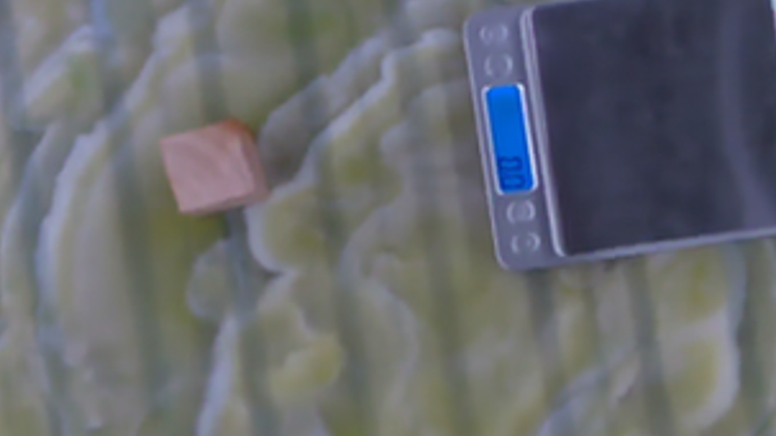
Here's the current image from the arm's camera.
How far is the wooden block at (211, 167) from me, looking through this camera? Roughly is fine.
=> 18 inches
